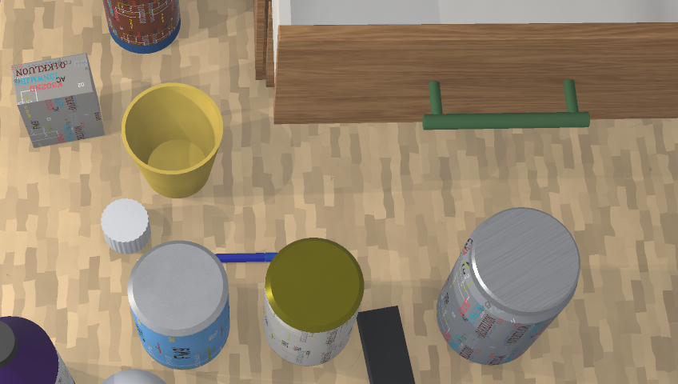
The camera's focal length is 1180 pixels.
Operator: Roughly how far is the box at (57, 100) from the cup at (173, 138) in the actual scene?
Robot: 11.4cm.
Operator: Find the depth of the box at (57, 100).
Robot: 94.4cm.
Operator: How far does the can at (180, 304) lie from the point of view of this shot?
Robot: 85.7cm.
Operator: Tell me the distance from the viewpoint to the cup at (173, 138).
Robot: 101.9cm.
